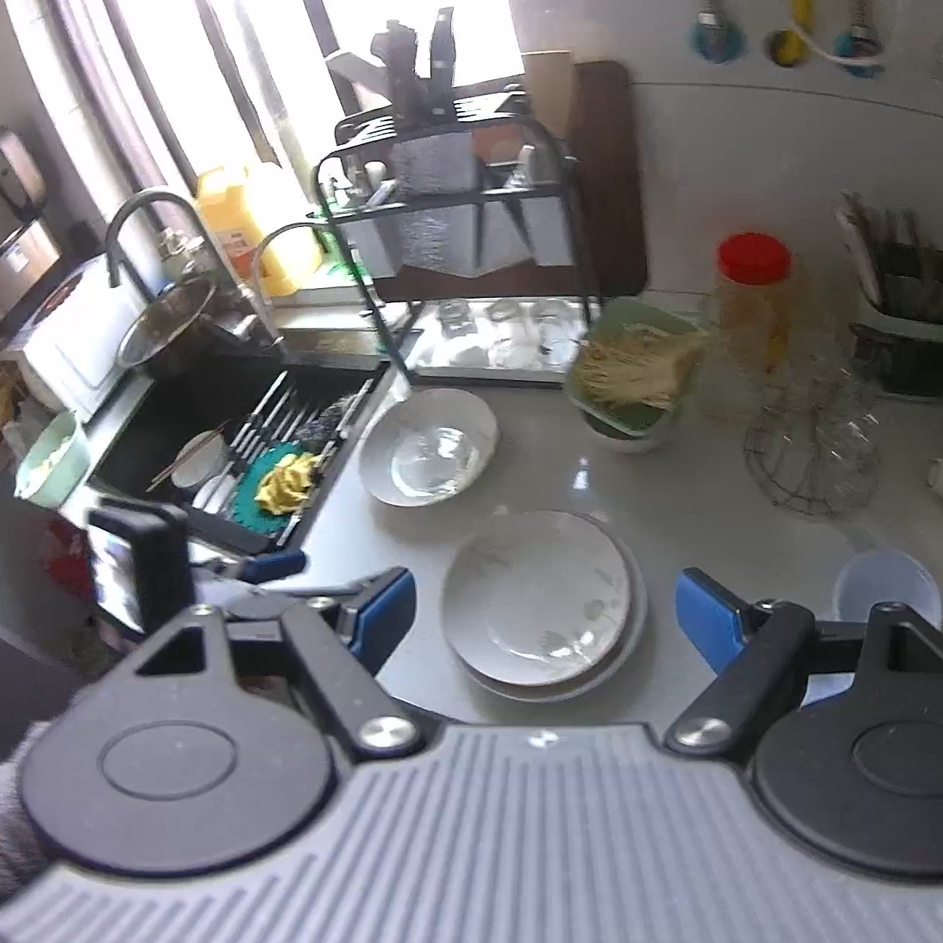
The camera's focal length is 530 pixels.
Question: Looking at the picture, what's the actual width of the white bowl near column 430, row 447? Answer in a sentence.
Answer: The white bowl near column 430, row 447 is roughly 18.3 cm across.

